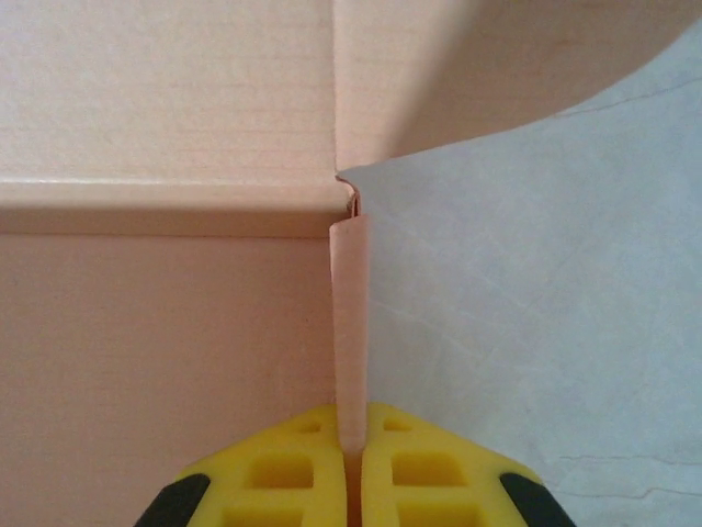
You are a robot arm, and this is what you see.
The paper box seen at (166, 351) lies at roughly 0.112 m from the camera.
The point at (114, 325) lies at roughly 0.112 m from the camera.
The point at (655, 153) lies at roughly 0.112 m from the camera.
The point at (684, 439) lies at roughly 0.114 m from the camera.
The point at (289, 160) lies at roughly 0.106 m from the camera.
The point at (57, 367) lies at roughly 0.113 m from the camera.
